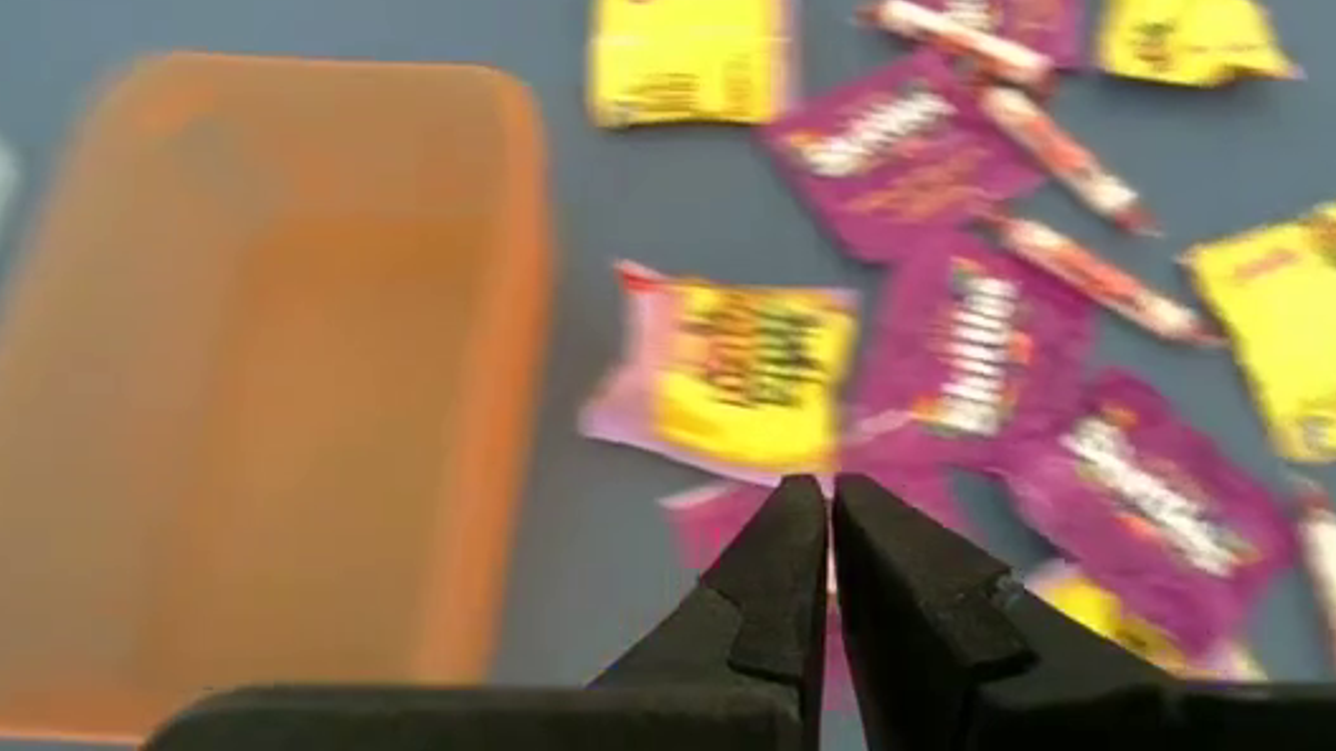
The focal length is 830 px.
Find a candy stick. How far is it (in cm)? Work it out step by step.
Location: (1053, 252)
Edges: (985, 213), (1215, 347)
Size in the image = √((1215 - 985)² + (347 - 213)²) = 266 px
Actual size ≈ 9.1 cm
Depth = focal length · actual size / size in the image = 830 · 9.1 / 266 = 28.4 cm
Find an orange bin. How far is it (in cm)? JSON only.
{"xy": [224, 488], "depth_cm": 25.7}
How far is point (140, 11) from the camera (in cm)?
33.1
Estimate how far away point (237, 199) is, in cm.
27.8
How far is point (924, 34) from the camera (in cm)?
32.2
